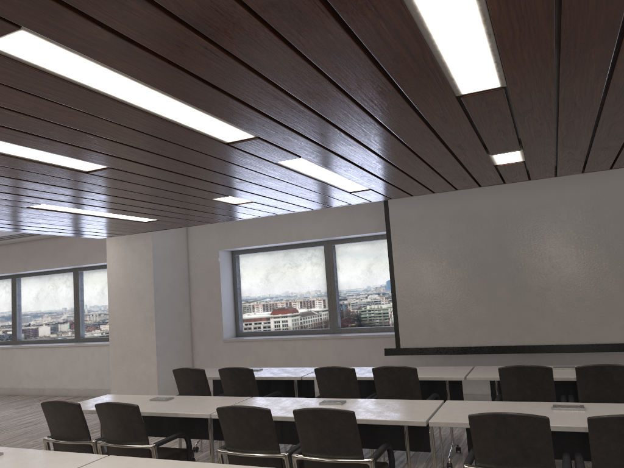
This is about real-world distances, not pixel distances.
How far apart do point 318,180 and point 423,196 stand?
274cm

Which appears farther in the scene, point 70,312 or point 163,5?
point 70,312

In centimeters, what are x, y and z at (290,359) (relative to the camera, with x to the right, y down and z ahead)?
(-32, 186, 805)

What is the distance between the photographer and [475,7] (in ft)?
5.81

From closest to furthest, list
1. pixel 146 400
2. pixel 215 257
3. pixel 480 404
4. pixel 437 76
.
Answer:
pixel 437 76, pixel 480 404, pixel 146 400, pixel 215 257

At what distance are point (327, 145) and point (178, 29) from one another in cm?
164

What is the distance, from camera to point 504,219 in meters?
6.35

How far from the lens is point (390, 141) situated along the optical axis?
131 inches

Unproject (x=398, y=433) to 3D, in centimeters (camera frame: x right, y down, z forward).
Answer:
(60, 140, 379)

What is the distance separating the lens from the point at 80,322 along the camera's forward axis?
10.3 meters

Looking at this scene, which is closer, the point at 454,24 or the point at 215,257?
the point at 454,24

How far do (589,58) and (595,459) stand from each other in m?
1.82

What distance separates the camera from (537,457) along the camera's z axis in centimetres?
262

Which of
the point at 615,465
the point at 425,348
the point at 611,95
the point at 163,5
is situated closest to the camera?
the point at 163,5

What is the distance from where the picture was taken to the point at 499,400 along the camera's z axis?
421 cm

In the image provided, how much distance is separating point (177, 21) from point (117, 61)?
380 millimetres

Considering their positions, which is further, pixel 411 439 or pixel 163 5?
pixel 411 439

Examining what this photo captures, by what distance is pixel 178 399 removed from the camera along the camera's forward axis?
4.41 metres

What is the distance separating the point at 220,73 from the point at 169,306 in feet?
22.1

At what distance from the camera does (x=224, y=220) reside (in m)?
6.23

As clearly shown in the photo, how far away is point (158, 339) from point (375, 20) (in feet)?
23.4

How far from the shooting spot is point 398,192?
5142mm

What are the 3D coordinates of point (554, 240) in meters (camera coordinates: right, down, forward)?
(2.75, 0.07, 6.11)
